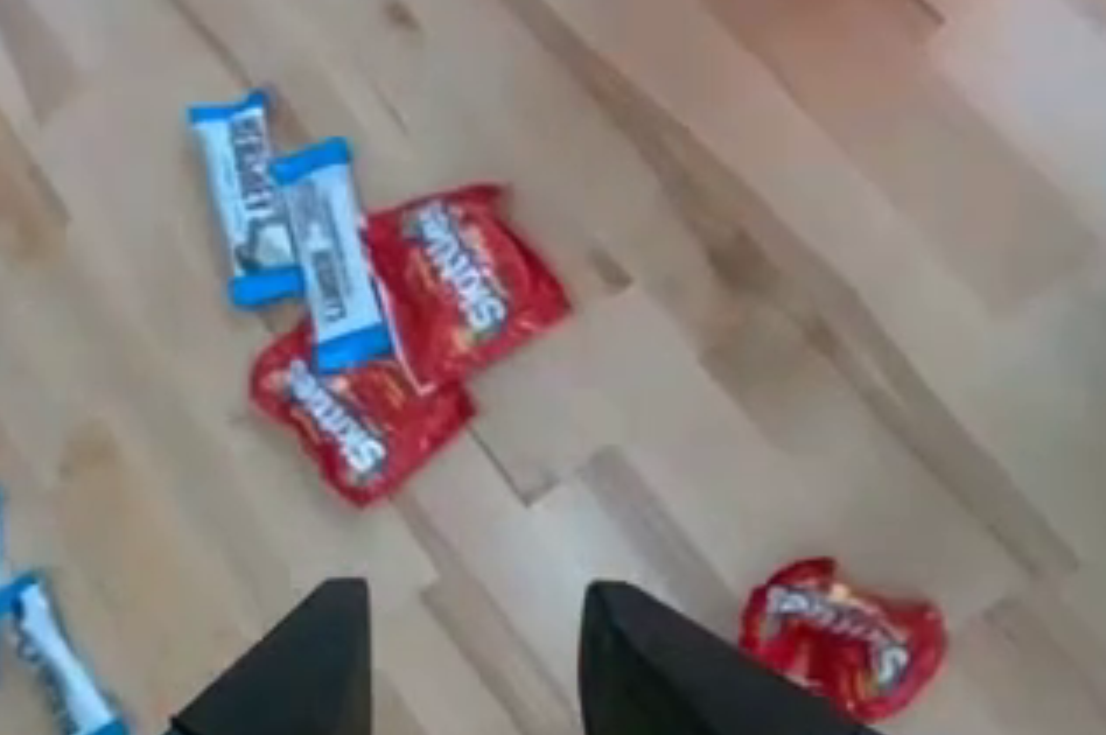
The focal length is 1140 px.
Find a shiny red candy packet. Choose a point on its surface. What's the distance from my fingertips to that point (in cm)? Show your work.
Where the fingertips would meet: at (507, 643), depth: about 10.9 cm
Shiny red candy packet: at (848, 638), depth: about 39.3 cm
Forward = object depth - fingertip depth = 39.3 - 10.9 = 28.4 cm
Right of the fingertips: about 14.6 cm
Down from the fingertips: about 4.7 cm
Straight-line distance = sqrt(forward^2 + right^2 + down^2) = sqrt(28.4^2 + 14.6^2 + 4.7^2) = 32.3 cm
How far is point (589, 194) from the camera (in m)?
0.452
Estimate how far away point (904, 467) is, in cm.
40.9
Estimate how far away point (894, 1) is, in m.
0.419
